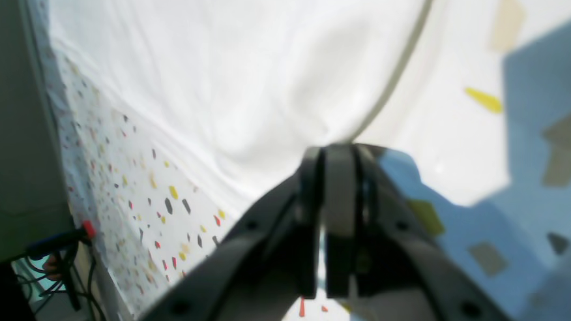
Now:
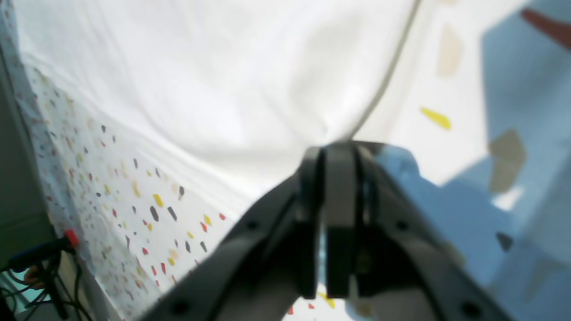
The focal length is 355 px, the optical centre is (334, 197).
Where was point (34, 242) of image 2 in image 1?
[53, 231]
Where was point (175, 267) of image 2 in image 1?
[185, 262]
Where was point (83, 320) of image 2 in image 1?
[94, 311]
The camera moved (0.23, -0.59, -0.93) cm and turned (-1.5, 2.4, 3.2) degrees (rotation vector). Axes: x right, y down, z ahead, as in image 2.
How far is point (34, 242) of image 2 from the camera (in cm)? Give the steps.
Same point in image 1: (53, 231)
Lens distortion: small
Corrected for the turn = (53, 231) rotated by (1.5, -2.4, -3.2) degrees = (31, 239)
Disparity in x = 31 − 34 = -3 px, too small to triangulate
Depth ≈ 69.4 cm
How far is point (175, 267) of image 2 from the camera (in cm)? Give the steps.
Same point in image 1: (185, 262)
Lens distortion: small
Corrected for the turn = (185, 262) rotated by (1.5, -2.4, -3.2) degrees = (172, 262)
Disparity in y = 262 − 267 = -5 px, too small to triangulate
Depth ≈ 27.9 cm
